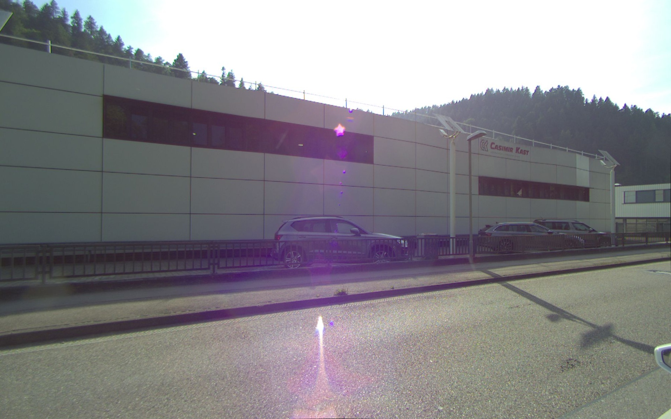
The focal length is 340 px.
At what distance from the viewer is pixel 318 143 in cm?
1715

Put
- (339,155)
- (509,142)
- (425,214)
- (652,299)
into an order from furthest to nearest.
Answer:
(509,142)
(425,214)
(339,155)
(652,299)

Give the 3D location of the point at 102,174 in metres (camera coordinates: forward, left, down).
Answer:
(12.59, 8.63, -1.32)

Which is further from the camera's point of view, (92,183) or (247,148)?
(247,148)

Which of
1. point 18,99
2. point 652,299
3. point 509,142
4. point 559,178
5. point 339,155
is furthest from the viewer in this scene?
point 559,178

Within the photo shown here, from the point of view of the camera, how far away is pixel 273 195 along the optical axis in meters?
15.6

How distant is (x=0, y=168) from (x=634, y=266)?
66.0 ft

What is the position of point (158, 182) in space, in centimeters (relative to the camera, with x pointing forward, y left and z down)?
(1351, 707, -113)

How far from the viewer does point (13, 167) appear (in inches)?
447

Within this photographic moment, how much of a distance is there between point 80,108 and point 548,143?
3176 cm

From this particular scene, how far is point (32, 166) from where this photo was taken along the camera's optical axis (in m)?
11.6

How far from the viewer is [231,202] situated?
14779mm

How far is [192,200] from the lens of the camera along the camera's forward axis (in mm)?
14139

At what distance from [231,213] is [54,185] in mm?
6044

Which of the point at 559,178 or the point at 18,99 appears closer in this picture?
the point at 18,99

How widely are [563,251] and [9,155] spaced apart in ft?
65.2

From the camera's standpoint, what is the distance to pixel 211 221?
14438mm

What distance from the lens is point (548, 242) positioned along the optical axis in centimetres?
1301

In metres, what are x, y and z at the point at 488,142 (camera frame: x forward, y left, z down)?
(23.97, -10.48, -4.62)

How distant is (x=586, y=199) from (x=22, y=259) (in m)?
38.5

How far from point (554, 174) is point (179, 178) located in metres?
27.4

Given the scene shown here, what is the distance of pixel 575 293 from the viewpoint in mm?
6456

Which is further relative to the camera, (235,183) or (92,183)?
(235,183)
